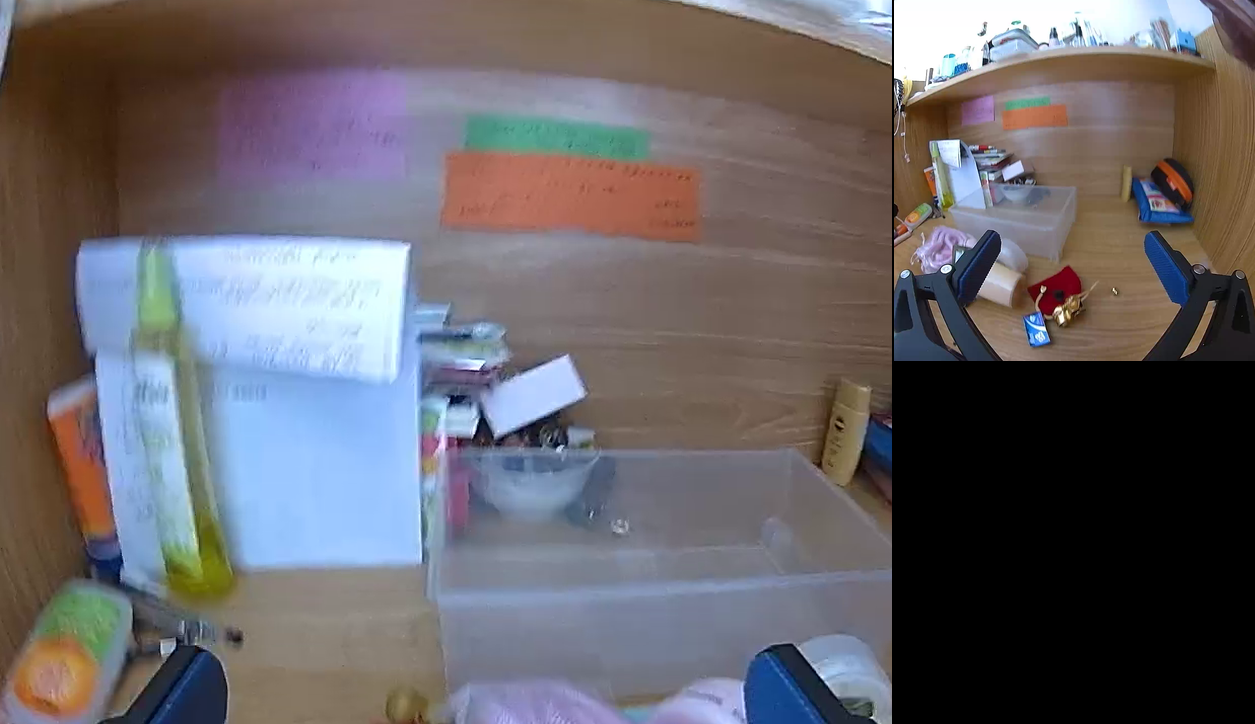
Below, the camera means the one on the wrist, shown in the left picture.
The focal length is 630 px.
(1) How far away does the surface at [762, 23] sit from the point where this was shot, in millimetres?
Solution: around 248 mm
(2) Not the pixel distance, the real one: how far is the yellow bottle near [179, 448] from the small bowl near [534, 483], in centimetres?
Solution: around 22.4 cm
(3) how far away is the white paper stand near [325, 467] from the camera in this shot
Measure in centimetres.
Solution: around 37.7 cm
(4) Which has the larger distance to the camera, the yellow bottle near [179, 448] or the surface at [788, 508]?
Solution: the surface at [788, 508]
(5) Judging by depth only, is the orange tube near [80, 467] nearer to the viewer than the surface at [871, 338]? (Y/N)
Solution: Y
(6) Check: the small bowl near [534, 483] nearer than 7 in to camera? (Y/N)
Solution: N
